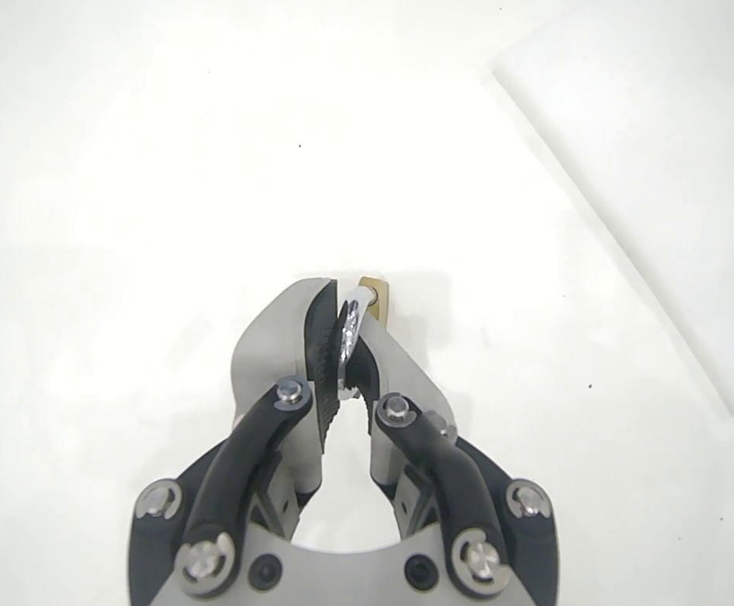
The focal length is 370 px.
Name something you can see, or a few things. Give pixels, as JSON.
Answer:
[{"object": "brass padlock", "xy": [377, 291]}, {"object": "silver shackle", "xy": [348, 321]}]

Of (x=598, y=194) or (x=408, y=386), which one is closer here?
(x=408, y=386)

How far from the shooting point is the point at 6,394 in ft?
0.538

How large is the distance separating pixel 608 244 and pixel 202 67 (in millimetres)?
194

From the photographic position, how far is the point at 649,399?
0.167m

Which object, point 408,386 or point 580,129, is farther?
point 580,129

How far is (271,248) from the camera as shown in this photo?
0.162m

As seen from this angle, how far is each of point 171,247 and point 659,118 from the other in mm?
223

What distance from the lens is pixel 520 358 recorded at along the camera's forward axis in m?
0.166

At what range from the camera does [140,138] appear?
0.523ft

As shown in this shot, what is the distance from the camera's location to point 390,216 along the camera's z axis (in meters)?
0.162

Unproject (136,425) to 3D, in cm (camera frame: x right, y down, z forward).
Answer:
(-10.8, 5.8, 16.5)

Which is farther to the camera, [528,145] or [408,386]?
[528,145]

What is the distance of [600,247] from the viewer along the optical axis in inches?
6.44

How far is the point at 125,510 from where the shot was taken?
0.168 m

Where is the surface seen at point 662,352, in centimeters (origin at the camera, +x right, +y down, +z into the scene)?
(13.3, 2.2, 16.6)

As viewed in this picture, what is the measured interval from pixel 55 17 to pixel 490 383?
10.29 inches

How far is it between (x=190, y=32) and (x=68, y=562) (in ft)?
0.866
